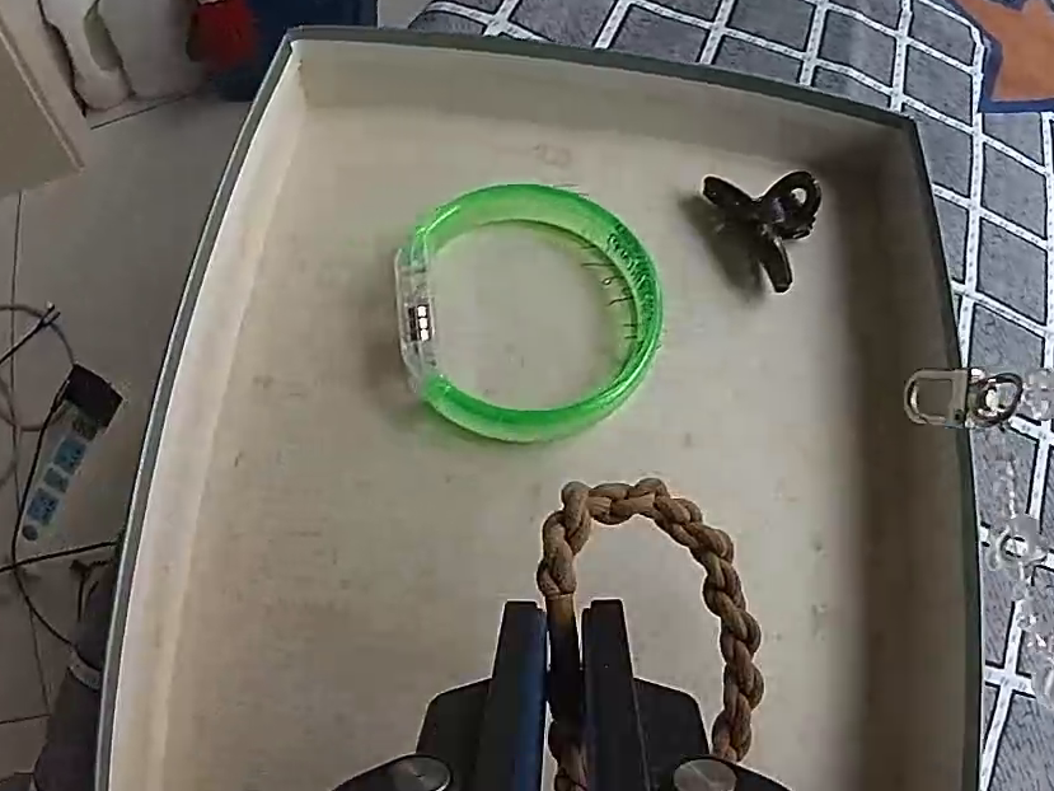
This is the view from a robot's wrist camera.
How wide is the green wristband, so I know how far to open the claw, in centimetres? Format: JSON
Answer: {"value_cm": 7.5}
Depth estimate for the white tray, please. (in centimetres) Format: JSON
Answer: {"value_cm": 19.9}
